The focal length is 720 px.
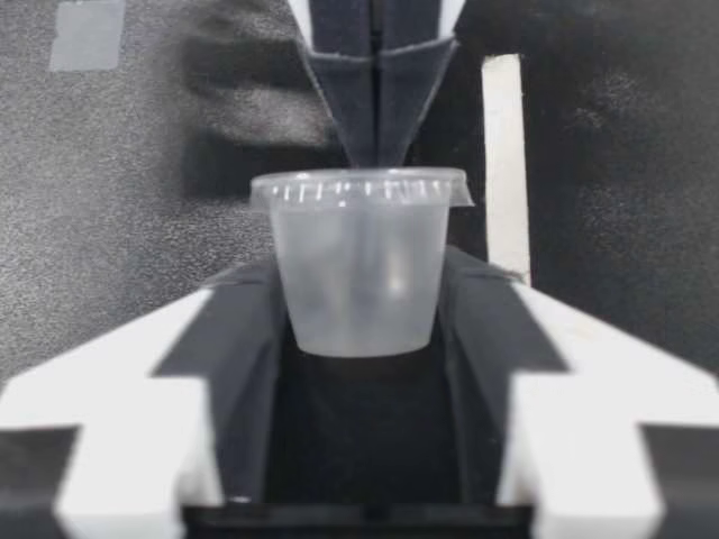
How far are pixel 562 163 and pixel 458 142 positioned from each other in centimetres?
2.4

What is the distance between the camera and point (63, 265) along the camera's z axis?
0.169 m

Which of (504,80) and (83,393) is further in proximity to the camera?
(504,80)

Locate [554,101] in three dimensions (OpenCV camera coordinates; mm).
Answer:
(47, -42, 169)

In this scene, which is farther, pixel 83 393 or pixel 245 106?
pixel 245 106

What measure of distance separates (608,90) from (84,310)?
0.133m

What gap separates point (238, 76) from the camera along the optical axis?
17.7cm

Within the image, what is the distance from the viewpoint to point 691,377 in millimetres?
72

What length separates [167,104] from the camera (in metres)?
0.177

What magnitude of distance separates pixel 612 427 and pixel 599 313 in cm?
9.8

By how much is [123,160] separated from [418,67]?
84 millimetres

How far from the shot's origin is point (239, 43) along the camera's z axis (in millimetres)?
179

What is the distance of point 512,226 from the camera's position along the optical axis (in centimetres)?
16.2

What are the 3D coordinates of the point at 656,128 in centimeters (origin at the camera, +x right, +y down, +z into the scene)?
(6.9, -3.5, 16.5)

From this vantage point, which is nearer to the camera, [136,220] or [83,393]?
[83,393]

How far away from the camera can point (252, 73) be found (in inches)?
6.96

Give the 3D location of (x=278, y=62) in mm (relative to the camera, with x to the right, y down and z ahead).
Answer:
(-19, -54, 177)

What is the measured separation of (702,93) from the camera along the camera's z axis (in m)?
0.166

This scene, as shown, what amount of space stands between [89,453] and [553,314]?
0.184 feet

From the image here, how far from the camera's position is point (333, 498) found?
5.99 inches
